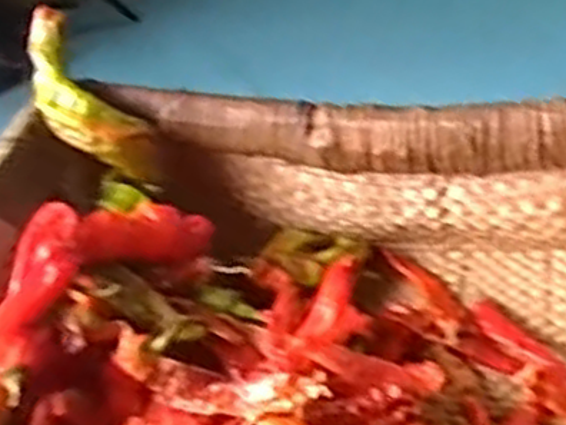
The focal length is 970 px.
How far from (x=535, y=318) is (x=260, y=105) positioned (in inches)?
9.14

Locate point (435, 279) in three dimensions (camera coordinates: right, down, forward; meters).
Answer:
(0.101, 0.044, 0.640)

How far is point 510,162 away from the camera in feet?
1.987

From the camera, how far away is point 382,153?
618mm

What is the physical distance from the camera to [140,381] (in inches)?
21.54

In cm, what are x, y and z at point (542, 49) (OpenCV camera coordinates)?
(54.3, -34.2, 200.2)

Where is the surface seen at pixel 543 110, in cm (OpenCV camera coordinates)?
(16.0, -6.2, 58.6)

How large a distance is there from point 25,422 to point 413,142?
28.0 cm

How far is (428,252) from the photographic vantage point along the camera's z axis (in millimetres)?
680

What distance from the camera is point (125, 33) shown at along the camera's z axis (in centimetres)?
179.2

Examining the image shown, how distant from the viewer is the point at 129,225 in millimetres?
597

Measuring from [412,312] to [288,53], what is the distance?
1417 millimetres

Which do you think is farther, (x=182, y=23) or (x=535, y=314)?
(x=182, y=23)

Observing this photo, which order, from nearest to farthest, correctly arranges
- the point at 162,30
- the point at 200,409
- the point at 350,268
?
1. the point at 200,409
2. the point at 350,268
3. the point at 162,30

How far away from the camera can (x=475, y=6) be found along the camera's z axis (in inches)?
82.05

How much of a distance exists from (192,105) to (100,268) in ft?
0.445

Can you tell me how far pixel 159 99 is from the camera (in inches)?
26.33

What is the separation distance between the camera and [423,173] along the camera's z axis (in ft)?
2.068

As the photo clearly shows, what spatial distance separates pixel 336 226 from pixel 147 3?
4.146ft

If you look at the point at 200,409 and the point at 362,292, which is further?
the point at 362,292

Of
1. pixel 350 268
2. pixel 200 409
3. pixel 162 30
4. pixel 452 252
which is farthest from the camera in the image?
pixel 162 30

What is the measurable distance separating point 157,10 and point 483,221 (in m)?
1.326
